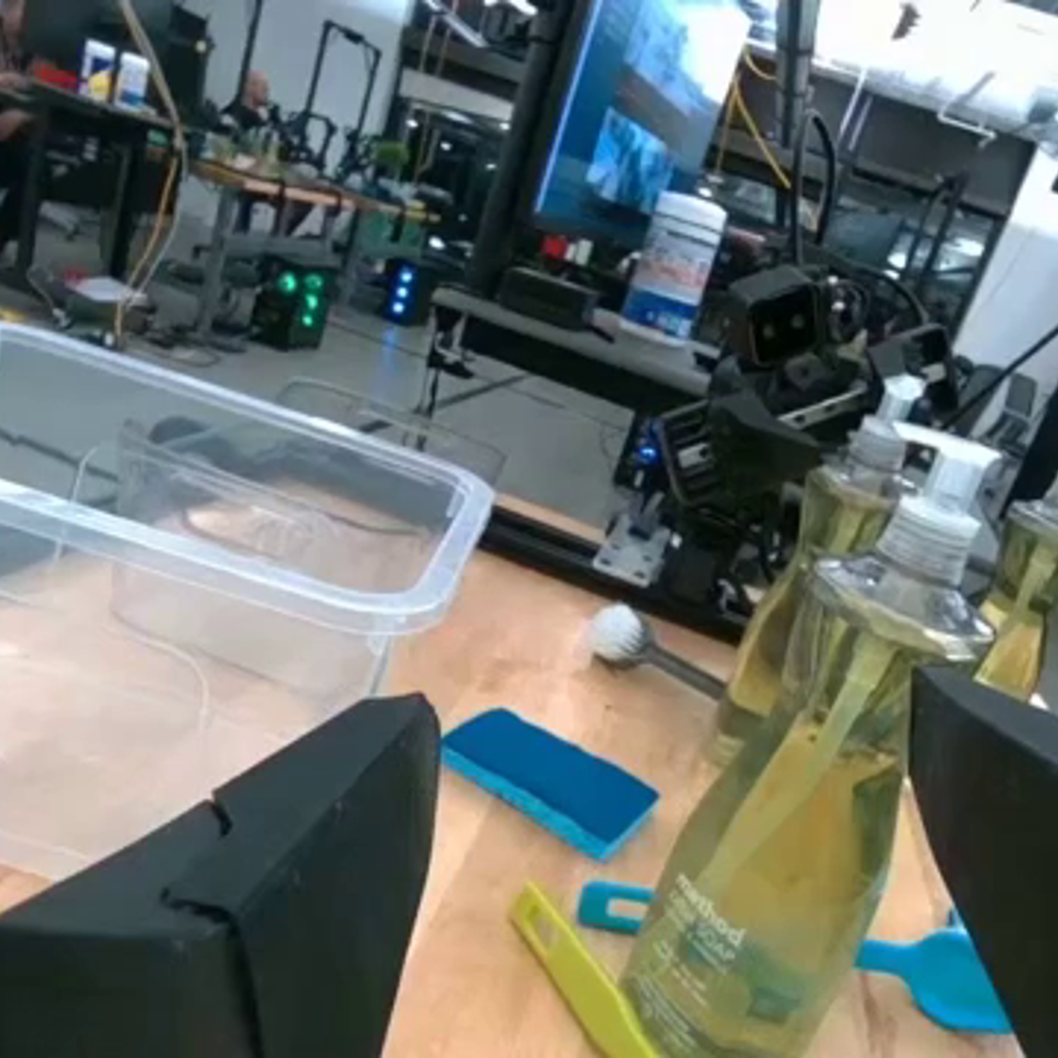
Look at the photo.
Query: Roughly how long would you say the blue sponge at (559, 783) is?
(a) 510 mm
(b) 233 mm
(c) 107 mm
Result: (c)
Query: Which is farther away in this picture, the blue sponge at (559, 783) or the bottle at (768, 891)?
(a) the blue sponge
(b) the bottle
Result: (a)
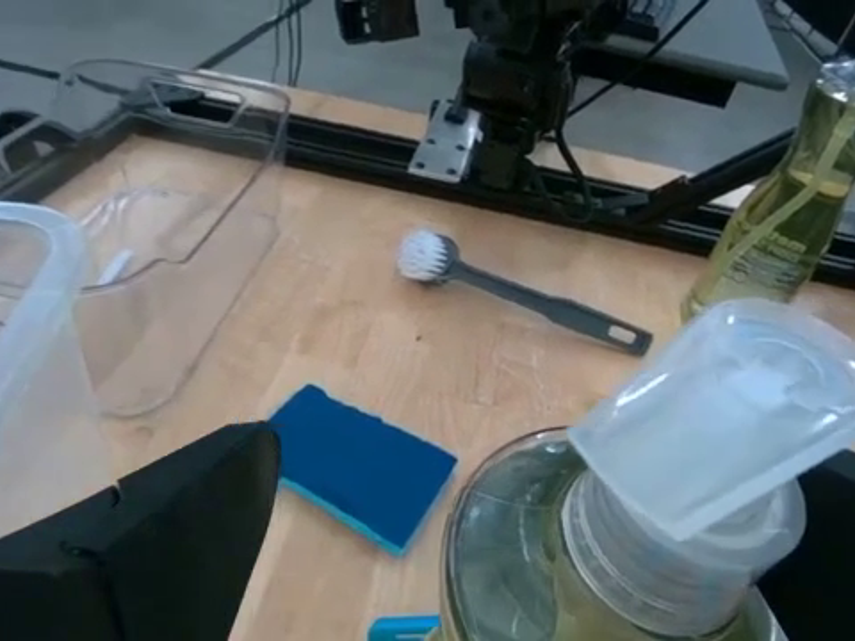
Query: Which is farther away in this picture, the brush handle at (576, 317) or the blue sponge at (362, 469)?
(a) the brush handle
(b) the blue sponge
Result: (a)
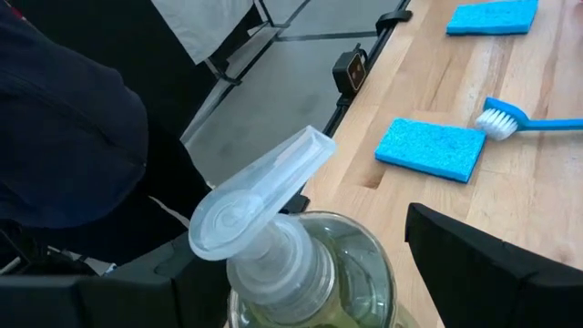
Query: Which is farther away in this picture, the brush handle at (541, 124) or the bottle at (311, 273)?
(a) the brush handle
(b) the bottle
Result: (a)
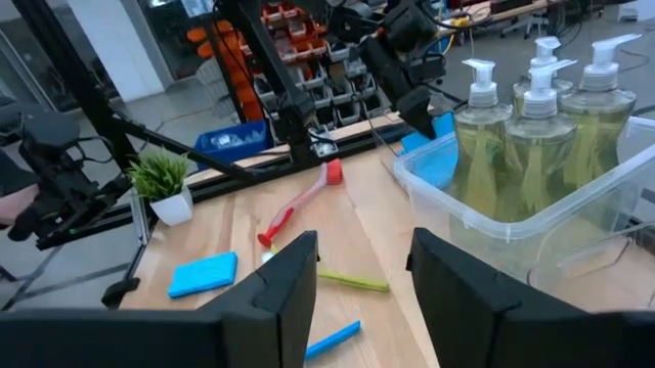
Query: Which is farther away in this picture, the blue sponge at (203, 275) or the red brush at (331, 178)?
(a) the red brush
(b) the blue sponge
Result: (a)
